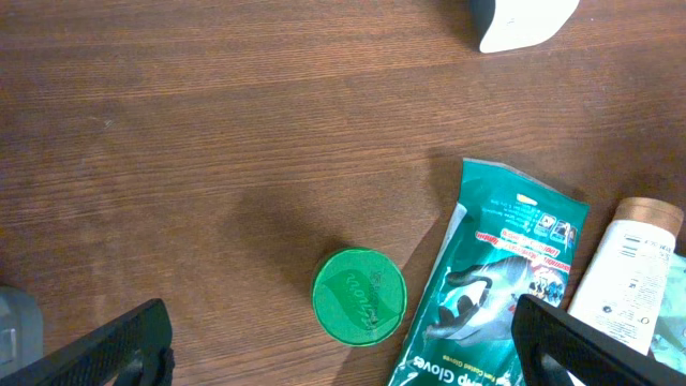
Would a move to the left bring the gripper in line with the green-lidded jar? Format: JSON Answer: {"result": false}
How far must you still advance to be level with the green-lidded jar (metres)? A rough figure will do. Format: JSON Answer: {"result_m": 0.12}
